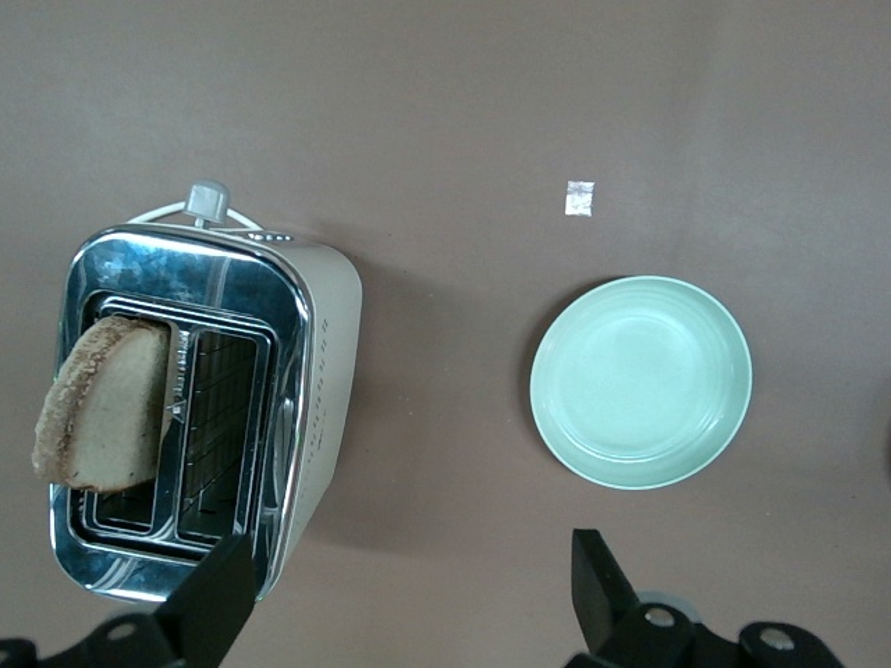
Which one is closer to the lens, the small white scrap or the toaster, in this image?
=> the toaster
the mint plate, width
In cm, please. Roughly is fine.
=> 20 centimeters
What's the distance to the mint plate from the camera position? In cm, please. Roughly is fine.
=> 50 centimeters
